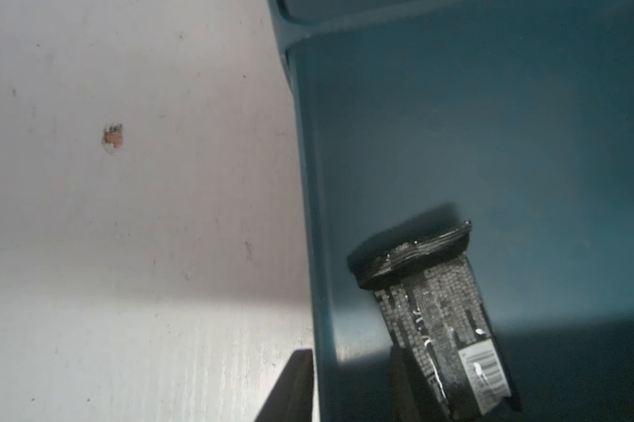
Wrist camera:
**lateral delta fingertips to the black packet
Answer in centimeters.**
Right: 3.9 cm

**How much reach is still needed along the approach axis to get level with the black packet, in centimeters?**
~4.0 cm

